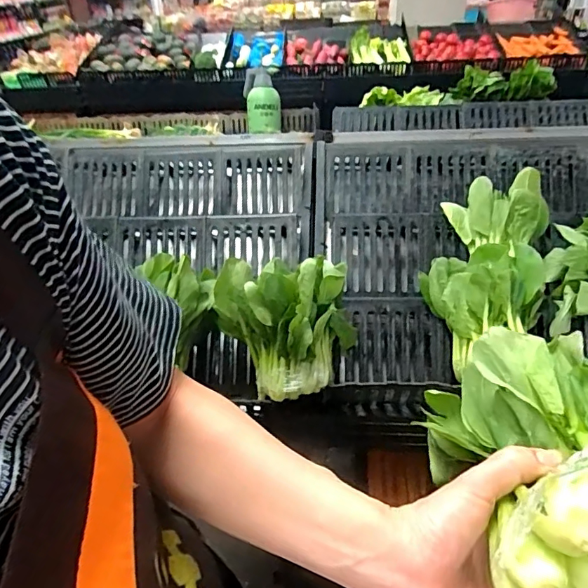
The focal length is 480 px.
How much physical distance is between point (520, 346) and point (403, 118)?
1.211 meters

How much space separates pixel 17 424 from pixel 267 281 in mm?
456

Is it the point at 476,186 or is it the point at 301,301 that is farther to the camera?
the point at 476,186

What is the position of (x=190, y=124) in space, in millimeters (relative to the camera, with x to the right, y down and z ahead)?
(-429, -703, 1993)

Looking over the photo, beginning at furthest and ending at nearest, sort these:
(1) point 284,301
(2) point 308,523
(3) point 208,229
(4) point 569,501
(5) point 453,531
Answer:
(3) point 208,229
(1) point 284,301
(2) point 308,523
(5) point 453,531
(4) point 569,501

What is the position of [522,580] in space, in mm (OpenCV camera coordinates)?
(112, 140, 236)

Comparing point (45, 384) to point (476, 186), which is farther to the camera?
point (476, 186)

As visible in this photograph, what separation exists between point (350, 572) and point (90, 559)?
149mm

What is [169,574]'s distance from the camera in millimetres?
347

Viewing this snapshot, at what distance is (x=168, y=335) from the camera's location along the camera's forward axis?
1.275ft

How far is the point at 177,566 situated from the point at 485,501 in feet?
0.751

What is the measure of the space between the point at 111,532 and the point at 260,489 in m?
0.102

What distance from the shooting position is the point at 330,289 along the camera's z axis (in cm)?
71.0

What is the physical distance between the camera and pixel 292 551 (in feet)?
1.019

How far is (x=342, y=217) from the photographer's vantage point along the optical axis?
0.971 meters

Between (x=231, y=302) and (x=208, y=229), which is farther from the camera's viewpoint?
(x=208, y=229)

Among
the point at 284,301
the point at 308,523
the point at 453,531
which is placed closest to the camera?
the point at 453,531

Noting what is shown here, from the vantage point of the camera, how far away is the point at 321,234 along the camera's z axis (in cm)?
104.0

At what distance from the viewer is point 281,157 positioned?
1.151m

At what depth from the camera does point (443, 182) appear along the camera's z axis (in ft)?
3.631

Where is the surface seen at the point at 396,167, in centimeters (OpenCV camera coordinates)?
(24.5, -30.2, 114.7)

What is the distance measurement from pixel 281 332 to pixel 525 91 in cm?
151.8

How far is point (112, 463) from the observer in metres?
0.271
